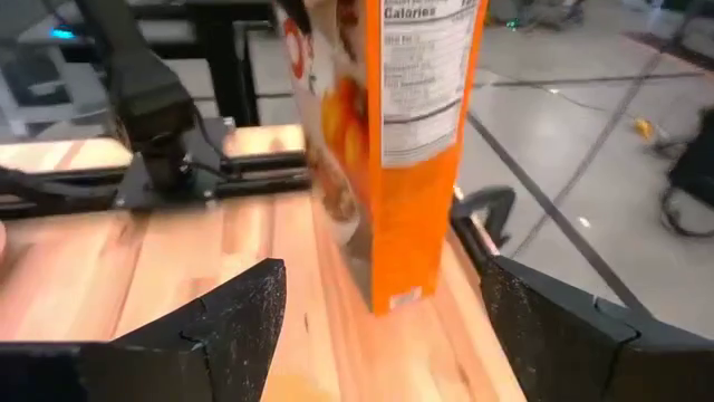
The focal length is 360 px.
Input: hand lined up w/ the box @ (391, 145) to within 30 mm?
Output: Yes
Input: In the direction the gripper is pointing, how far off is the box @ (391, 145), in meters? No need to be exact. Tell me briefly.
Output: Looking down the gripper's axis, the fingertips are behind the box @ (391, 145) by 0.13 m.
